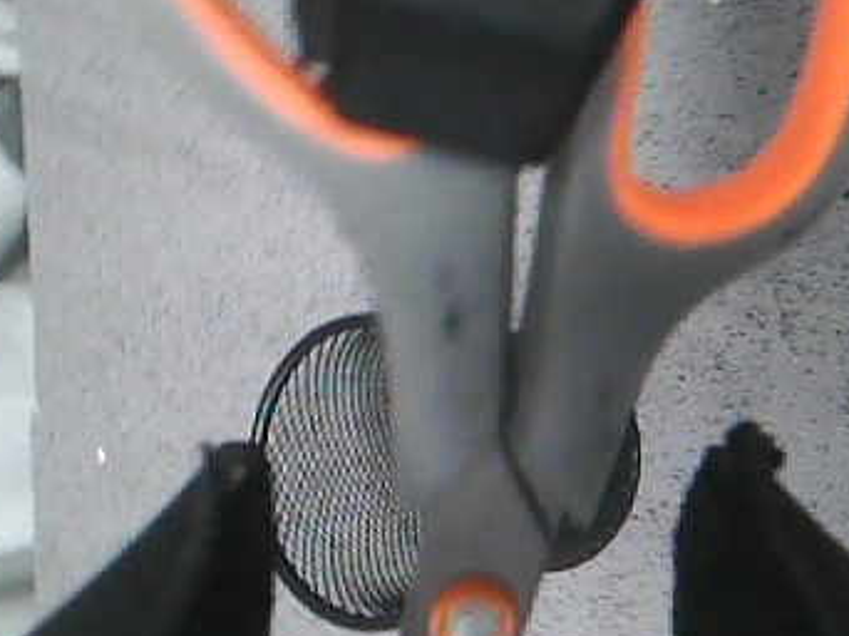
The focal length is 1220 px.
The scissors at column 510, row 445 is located 13 millimeters from the end effector's fingertips.
